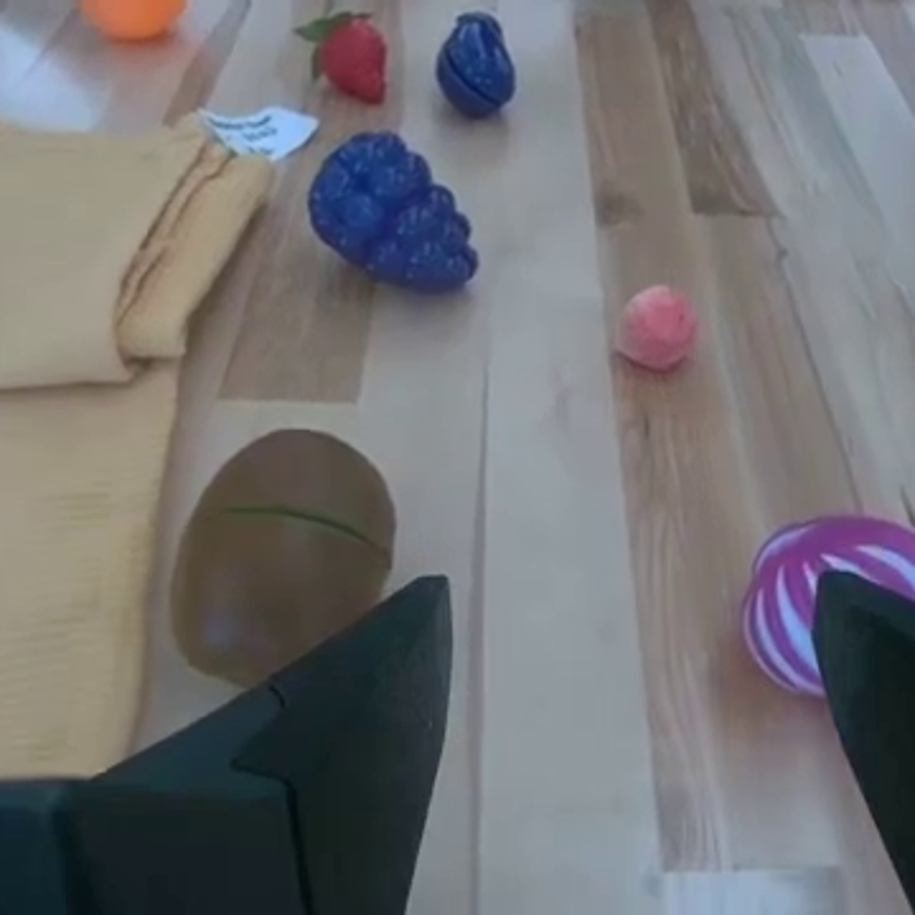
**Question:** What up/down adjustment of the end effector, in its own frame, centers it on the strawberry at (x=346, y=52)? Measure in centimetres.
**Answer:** In the gripper's frame, the vertical correction needed to align with the strawberry at (x=346, y=52) is 10.0 cm up.

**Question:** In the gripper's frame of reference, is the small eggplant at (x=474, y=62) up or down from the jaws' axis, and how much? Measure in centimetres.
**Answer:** It's 9.5 cm up.

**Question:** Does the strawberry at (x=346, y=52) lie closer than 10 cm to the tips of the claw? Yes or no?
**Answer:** no

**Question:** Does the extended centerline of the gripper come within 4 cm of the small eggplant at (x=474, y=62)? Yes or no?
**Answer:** no

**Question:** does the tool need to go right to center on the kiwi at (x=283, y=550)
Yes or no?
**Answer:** no

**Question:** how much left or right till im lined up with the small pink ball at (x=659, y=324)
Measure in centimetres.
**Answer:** About 2.4 cm right.

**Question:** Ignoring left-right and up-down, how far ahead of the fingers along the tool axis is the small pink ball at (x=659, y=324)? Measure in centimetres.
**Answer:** 18.7 cm more.

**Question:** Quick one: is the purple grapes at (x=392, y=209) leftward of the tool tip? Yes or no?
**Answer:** yes

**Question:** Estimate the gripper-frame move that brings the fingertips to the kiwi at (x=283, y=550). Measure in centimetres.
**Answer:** The hand-frame displacement from the fingertips to the kiwi at (x=283, y=550) is 7.4 cm left, 3.0 cm down and 7.6 cm forward.

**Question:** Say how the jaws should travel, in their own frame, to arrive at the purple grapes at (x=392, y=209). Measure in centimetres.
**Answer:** The gripper should go 6.8 cm left, 3.8 cm up and 20.4 cm forward.

